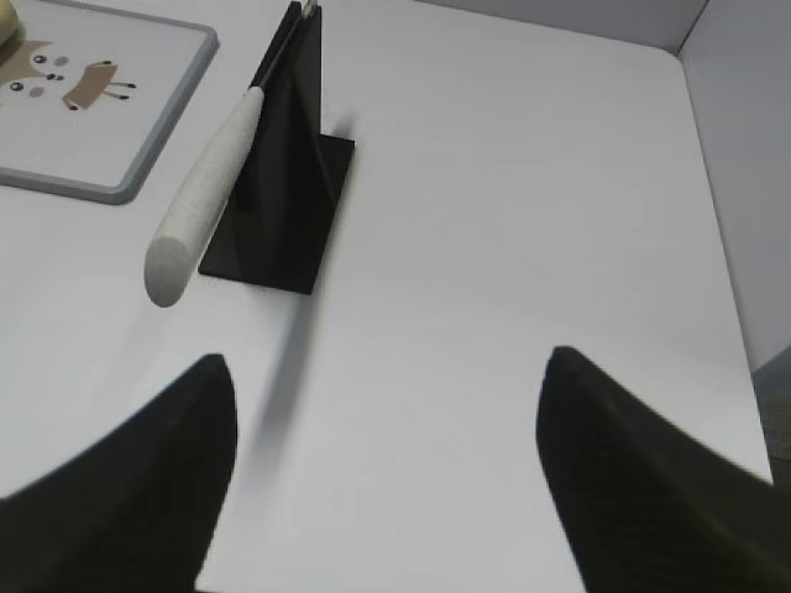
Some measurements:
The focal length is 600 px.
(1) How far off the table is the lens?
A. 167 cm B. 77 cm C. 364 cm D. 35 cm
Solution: D.
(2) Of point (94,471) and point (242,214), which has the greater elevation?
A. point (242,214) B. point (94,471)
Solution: B.
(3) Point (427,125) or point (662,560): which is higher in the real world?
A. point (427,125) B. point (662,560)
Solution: B.
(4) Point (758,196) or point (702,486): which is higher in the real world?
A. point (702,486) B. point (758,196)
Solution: A.
